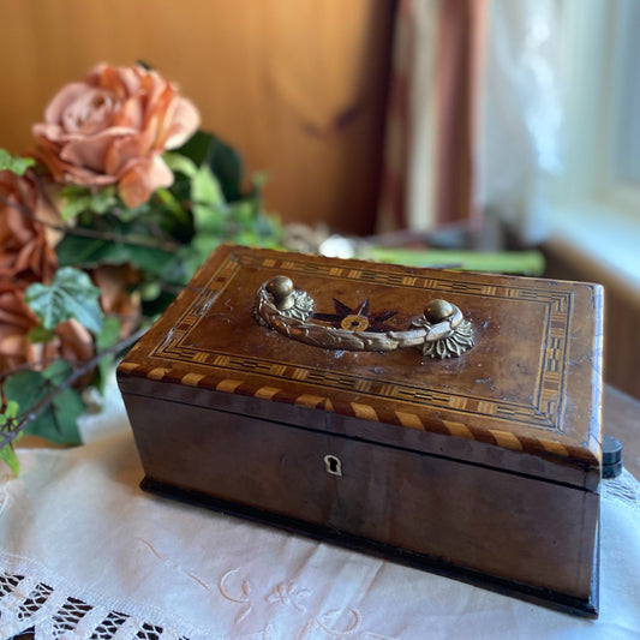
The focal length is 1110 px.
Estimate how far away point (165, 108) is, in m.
0.78
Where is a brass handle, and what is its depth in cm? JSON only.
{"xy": [358, 323], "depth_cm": 66.1}
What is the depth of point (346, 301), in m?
0.68
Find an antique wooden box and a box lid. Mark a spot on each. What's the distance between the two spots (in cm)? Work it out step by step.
Antique wooden box: pixel (384, 412), depth ~ 60.1 cm
Box lid: pixel (402, 382), depth ~ 62.0 cm
Gap in the image plane ~ 1.9 cm
Depth gap = 62.0 - 60.1 = 1.9 cm
Straight-line distance = sqrt(gap in the image plane**2 + depth gap**2) = sqrt(1.9**2 + 1.9**2) = 2.7 cm
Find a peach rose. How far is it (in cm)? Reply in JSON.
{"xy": [115, 131], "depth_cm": 75.6}
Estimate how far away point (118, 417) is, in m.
0.80
